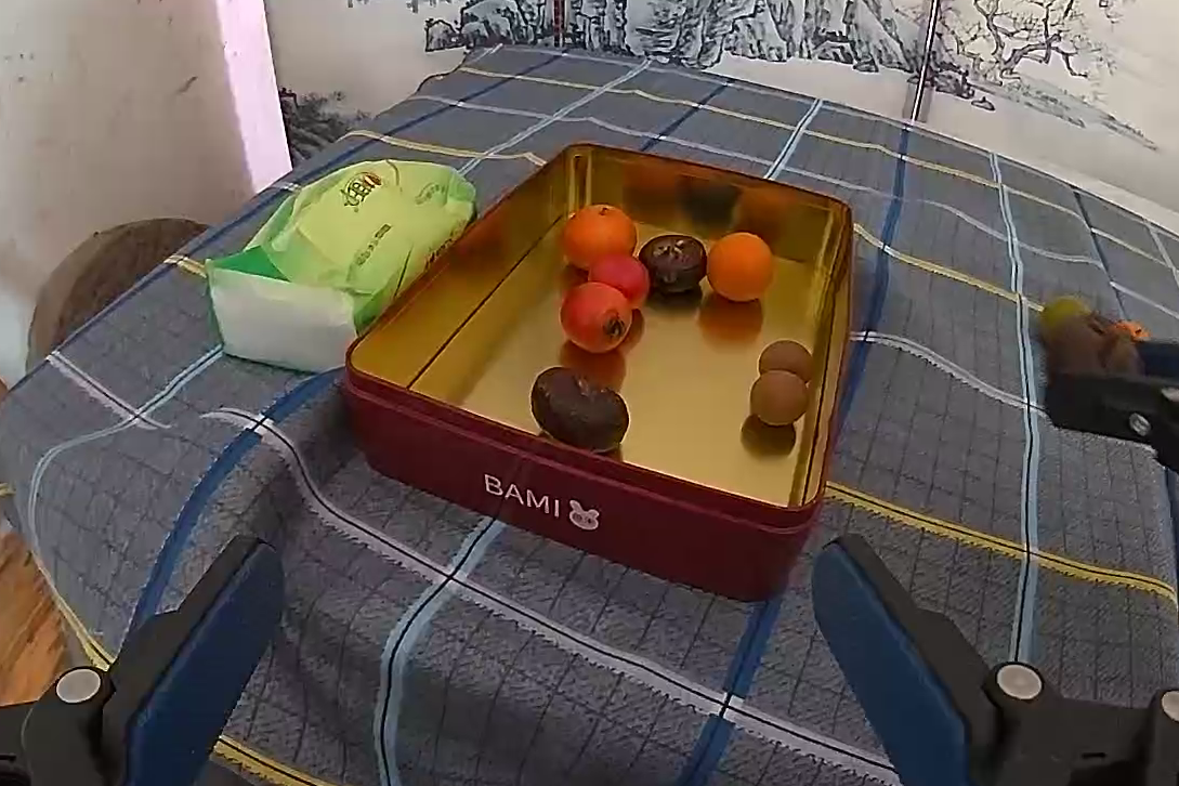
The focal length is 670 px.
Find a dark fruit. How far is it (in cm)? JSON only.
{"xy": [580, 411], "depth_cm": 24.6}
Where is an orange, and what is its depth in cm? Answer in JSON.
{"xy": [743, 265], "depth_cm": 33.4}
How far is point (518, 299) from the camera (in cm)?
35.4
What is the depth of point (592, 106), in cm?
60.6
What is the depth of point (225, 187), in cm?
104.7
